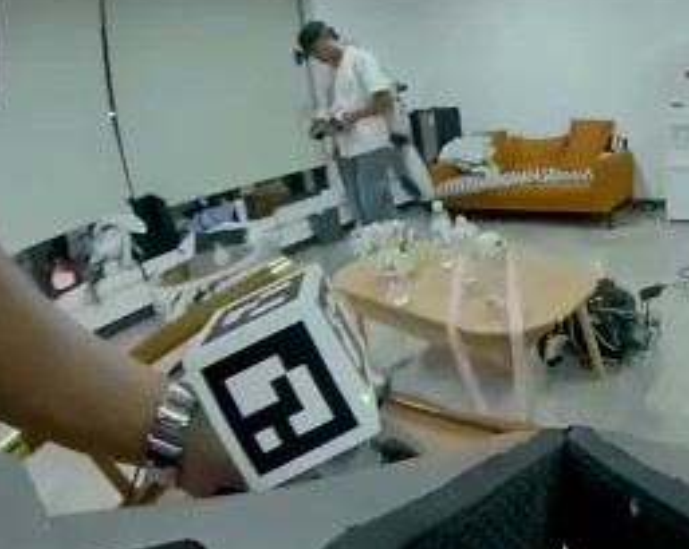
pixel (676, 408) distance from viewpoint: 92 centimetres
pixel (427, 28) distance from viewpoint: 368 centimetres
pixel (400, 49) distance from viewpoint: 401 centimetres
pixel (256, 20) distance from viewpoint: 350 centimetres
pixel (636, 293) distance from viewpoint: 155 centimetres
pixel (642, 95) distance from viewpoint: 222 centimetres
